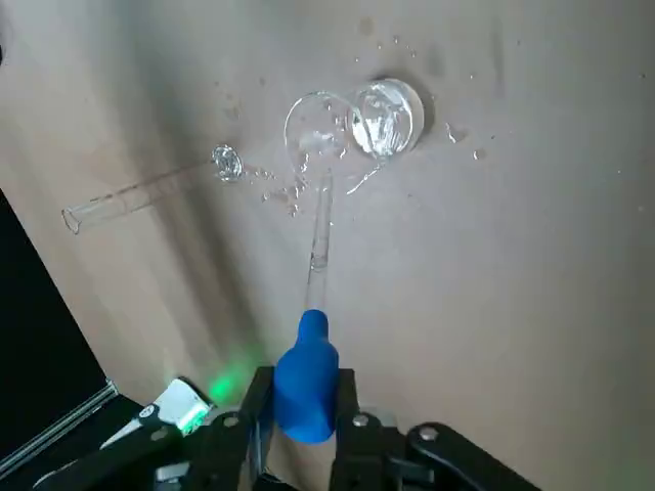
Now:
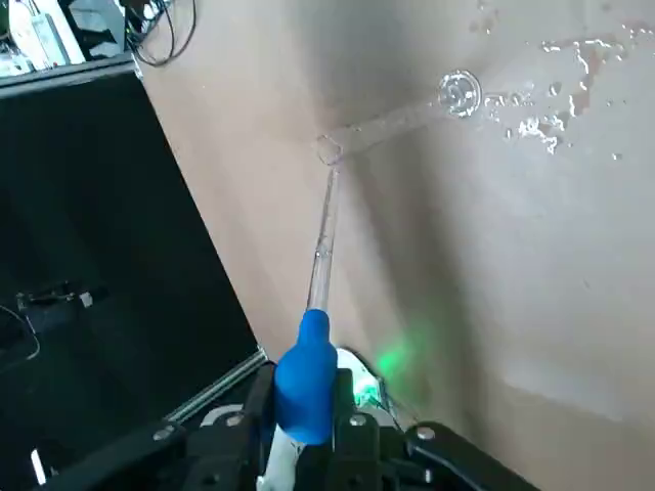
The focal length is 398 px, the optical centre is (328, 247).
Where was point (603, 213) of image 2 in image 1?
[330, 264]
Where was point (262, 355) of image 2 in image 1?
[111, 389]
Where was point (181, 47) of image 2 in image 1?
out of view
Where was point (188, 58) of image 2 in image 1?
[4, 90]
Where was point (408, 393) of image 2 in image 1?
hidden
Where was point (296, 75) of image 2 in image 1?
[103, 125]
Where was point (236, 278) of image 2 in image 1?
[77, 312]
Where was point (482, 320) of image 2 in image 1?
[274, 349]
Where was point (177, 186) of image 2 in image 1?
[1, 216]
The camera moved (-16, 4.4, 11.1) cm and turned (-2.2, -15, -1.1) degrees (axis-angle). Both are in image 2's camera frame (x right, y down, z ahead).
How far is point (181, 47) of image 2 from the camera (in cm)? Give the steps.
In image 1: out of view, so can't triangulate
Depth ≈ 99.6 cm
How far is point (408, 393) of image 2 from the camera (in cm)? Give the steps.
In image 1: hidden, so can't triangulate
Depth ≈ 92.2 cm
